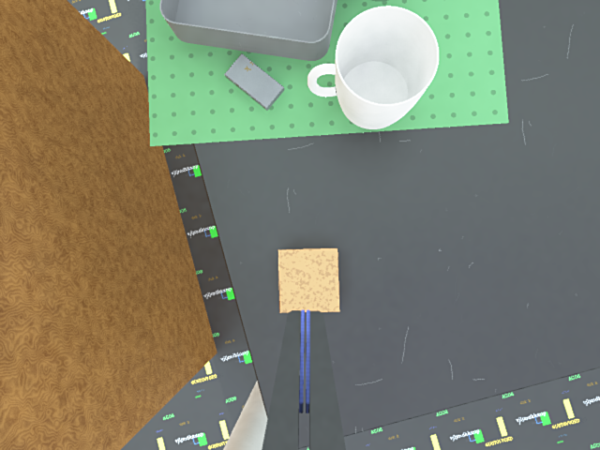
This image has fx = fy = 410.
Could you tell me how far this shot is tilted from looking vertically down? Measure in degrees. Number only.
4
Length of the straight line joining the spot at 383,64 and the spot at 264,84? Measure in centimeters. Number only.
14.6
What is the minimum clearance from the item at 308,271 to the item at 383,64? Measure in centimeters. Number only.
14.2
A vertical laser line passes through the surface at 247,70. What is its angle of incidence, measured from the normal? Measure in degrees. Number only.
0
